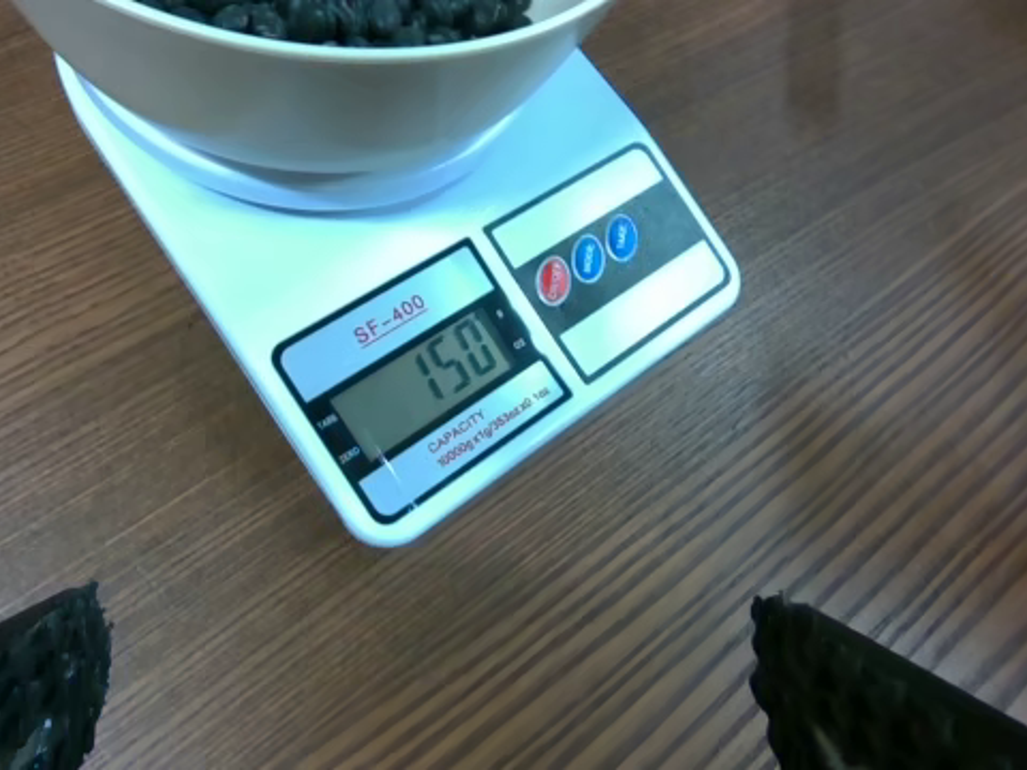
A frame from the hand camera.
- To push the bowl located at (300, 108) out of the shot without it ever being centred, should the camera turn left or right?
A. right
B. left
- A. right
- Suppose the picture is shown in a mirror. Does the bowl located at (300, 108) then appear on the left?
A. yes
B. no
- B. no
